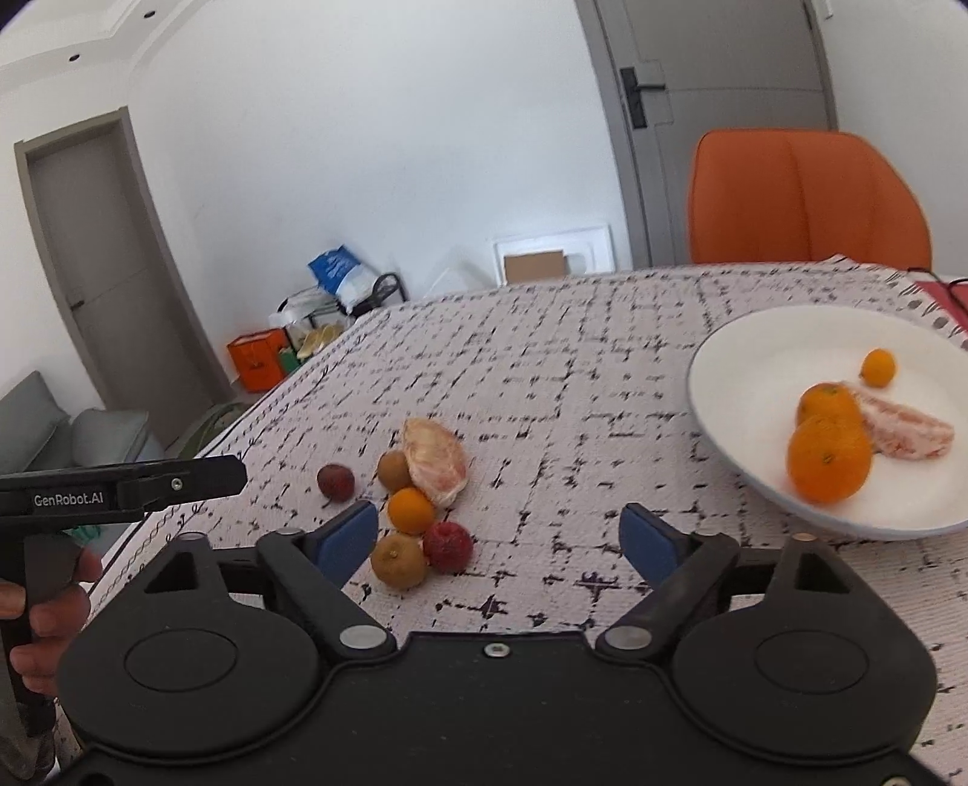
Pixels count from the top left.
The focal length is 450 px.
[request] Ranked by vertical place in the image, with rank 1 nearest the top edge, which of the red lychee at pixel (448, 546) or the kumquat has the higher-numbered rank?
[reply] the red lychee
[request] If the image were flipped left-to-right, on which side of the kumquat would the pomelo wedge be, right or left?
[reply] right
